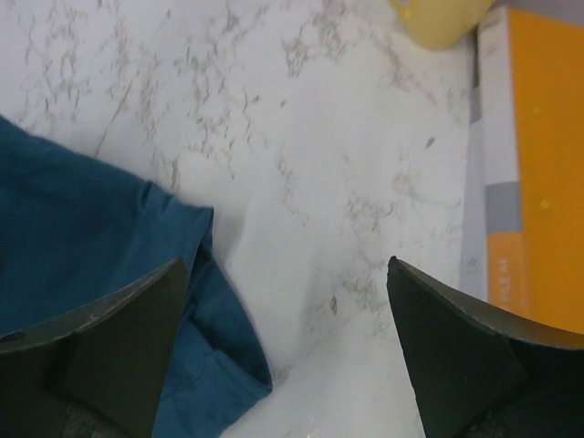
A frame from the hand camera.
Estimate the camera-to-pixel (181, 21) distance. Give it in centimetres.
37.6 cm
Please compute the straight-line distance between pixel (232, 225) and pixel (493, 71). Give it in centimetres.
27.3 cm
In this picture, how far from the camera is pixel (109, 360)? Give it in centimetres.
8.7 cm
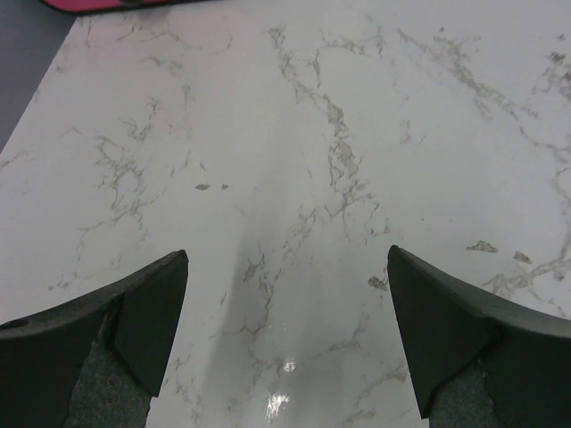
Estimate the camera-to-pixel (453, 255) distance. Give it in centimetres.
19.4 cm
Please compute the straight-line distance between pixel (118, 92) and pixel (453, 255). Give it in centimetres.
27.1 cm
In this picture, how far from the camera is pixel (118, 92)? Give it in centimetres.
27.6 cm
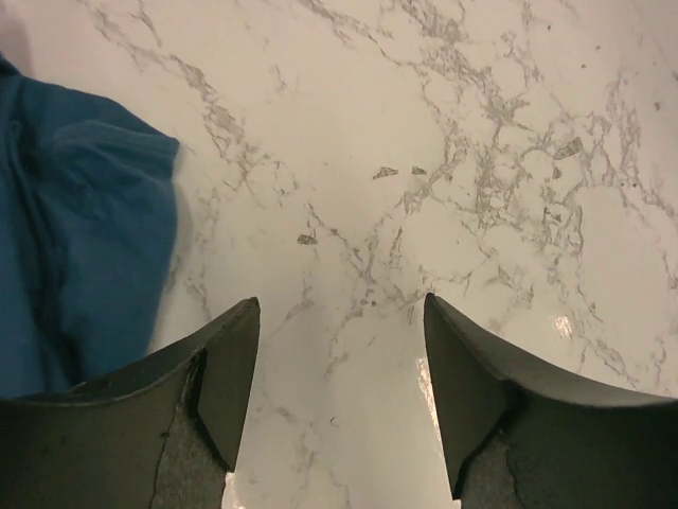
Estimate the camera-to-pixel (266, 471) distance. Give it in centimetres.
19.3 cm
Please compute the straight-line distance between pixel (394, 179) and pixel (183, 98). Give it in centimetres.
13.0 cm
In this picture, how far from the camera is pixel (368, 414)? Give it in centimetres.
20.6 cm
